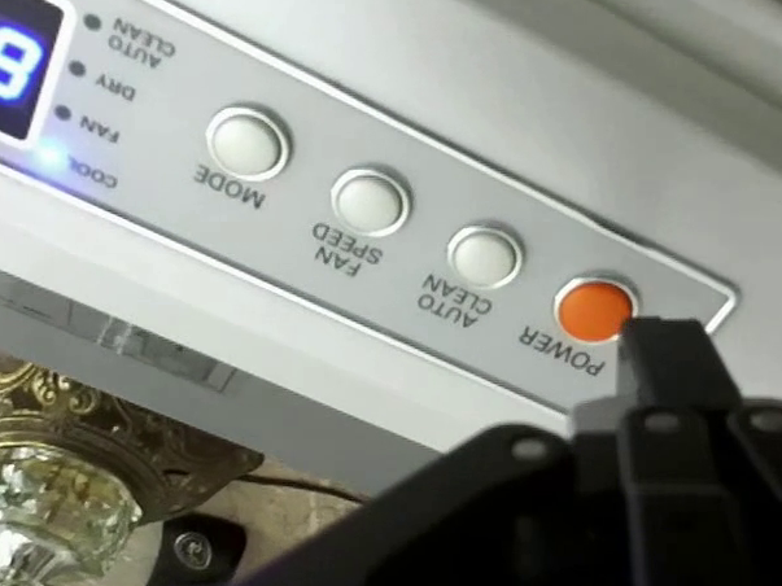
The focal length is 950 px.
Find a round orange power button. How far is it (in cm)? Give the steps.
Pixel: (594, 307)
Edge pixels: (554, 310), (636, 310)
Span in the image = 636 - 554 = 82 px
Real span ≈ 1.7 cm
Depth = focal length × real span / span in the image = 950 × 1.7 / 82 = 19.7 cm
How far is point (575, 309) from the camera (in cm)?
19.7
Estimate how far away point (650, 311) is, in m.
0.20
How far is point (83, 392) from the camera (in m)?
0.61
